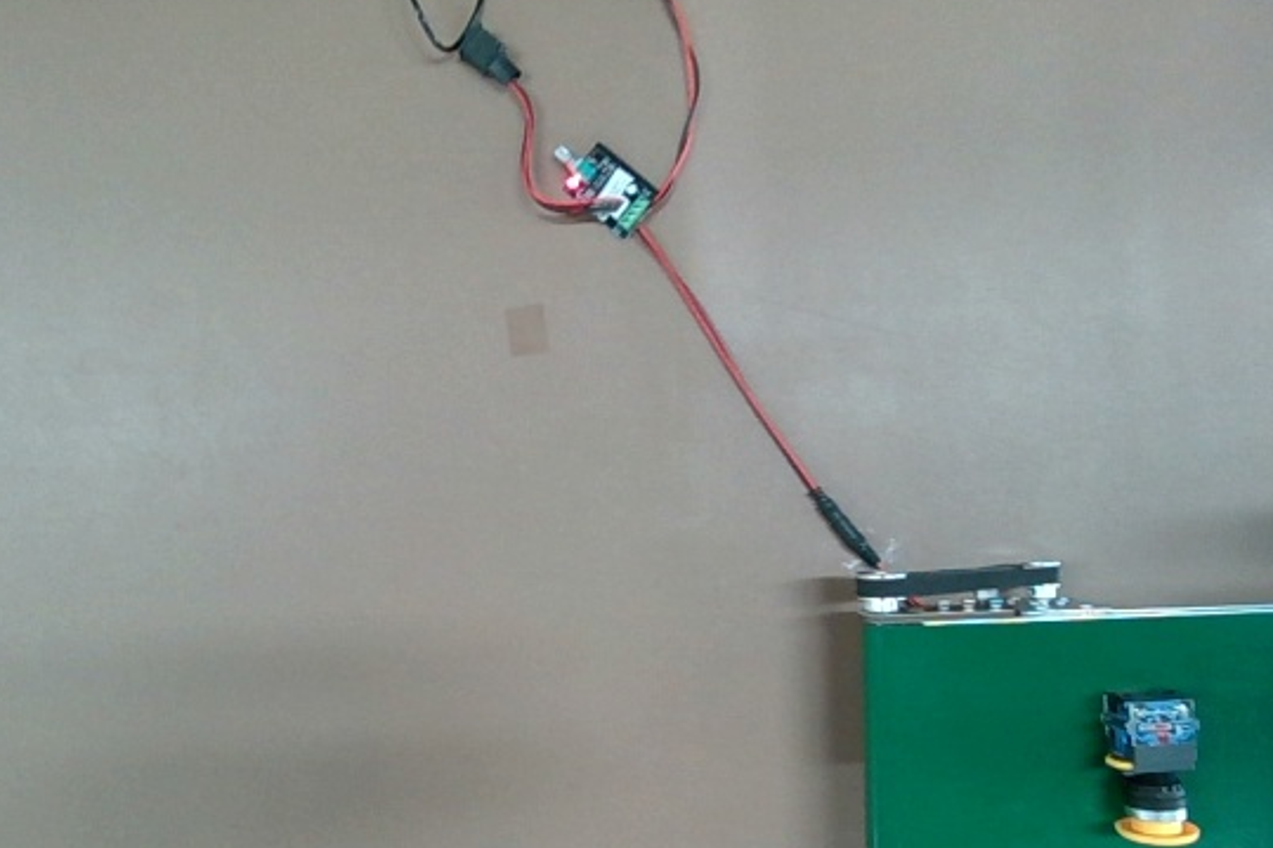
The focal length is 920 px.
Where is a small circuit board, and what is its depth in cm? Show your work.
Position in the image: (601, 178)
Opposite edges: (561, 149), (643, 217)
Size in pixels = sqrt((643 - 561)^2 + (217 - 149)^2) = 107 px
Physical size: about 6.6 cm
Depth = focal length * physical size / size in pixels = 920 * 6.6 / 107 = 56.7 cm
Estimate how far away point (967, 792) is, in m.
0.50
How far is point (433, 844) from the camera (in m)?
0.59
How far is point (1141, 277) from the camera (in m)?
0.55
